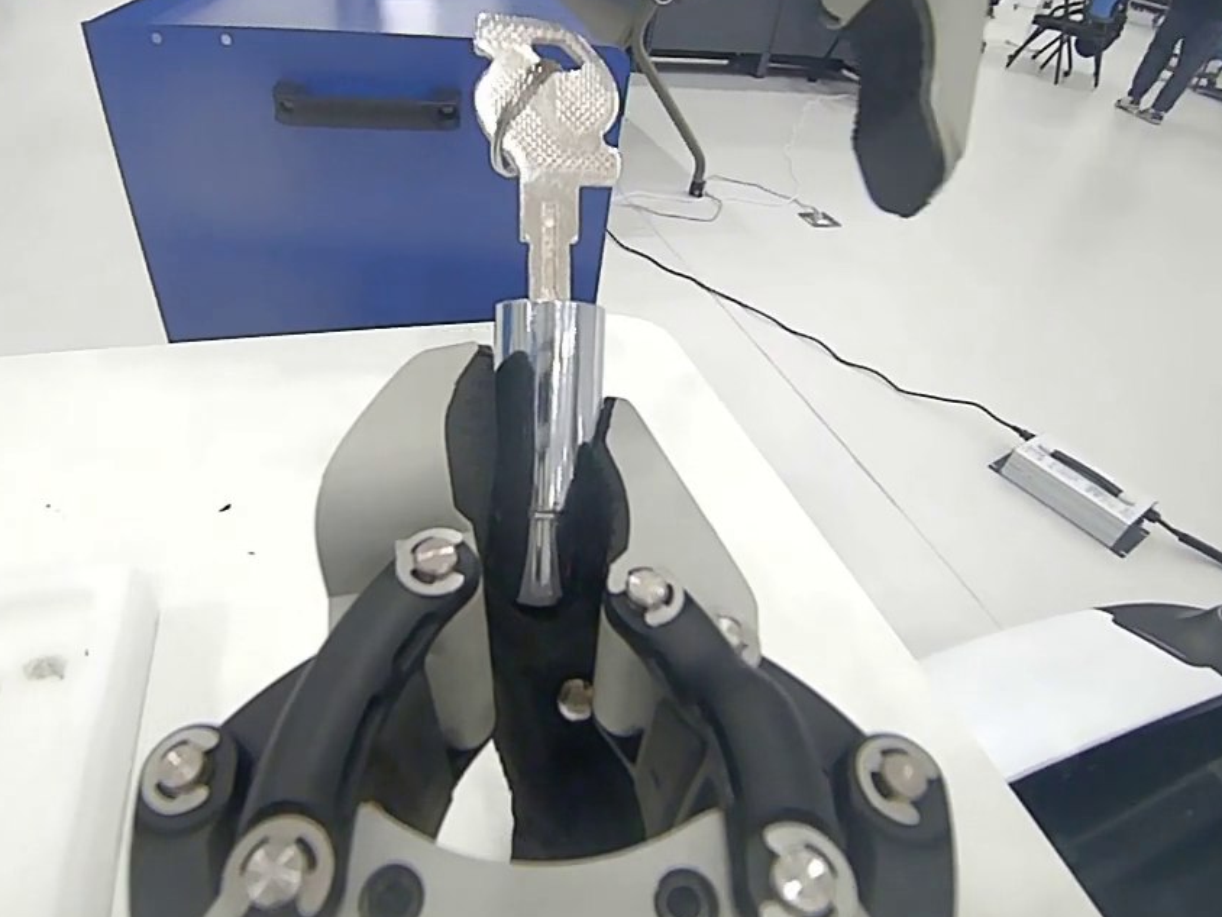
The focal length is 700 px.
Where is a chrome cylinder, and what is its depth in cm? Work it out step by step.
Location: (561, 335)
Edge pixels: (542, 605), (550, 301)
Apparent size = √((550 − 542)² + (605 − 301)²) = 304 px
Actual size ≈ 4.9 cm
Depth = focal length × actual size ÷ apparent size = 700 × 4.9 ÷ 304 = 11.3 cm
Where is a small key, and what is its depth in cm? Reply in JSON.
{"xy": [542, 112], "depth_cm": 12.9}
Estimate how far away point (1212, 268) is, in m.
2.549
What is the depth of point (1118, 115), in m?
4.444
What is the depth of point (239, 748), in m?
0.072
